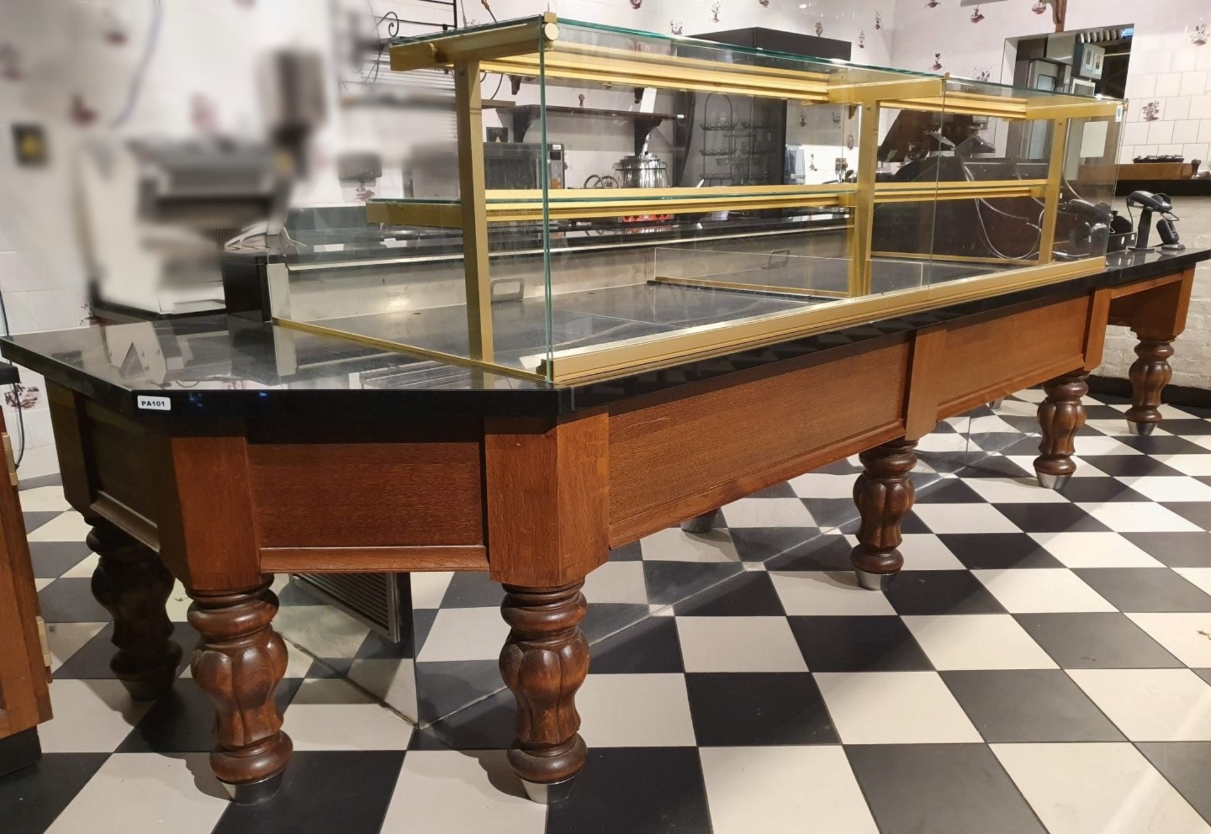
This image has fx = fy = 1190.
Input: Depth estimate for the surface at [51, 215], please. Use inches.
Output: 119.7in.
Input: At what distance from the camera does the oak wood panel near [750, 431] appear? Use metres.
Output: The oak wood panel near [750, 431] sits about 2.783m away.
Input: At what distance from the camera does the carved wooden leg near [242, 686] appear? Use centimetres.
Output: I'd say 248.7cm.
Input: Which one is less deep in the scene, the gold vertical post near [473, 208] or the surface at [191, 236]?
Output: Closer: the gold vertical post near [473, 208]
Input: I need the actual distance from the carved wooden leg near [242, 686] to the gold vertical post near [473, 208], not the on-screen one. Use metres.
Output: It's about 1.108m.
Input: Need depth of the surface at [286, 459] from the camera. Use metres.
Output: I'd say 2.363m.
